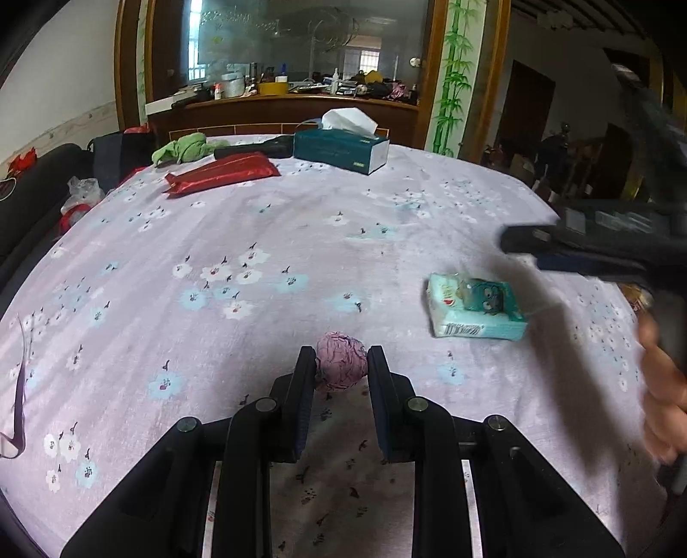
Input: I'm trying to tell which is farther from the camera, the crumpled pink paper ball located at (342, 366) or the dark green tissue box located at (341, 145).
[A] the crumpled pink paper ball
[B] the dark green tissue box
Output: B
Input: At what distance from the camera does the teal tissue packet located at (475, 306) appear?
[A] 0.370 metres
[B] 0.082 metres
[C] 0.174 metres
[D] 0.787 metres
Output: C
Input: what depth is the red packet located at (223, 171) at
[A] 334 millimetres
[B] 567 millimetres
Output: A
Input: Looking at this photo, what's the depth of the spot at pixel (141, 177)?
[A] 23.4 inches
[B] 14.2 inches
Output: B
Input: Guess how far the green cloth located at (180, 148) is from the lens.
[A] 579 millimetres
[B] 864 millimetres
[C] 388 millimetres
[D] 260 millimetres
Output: C
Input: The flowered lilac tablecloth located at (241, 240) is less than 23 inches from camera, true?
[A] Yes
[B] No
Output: A
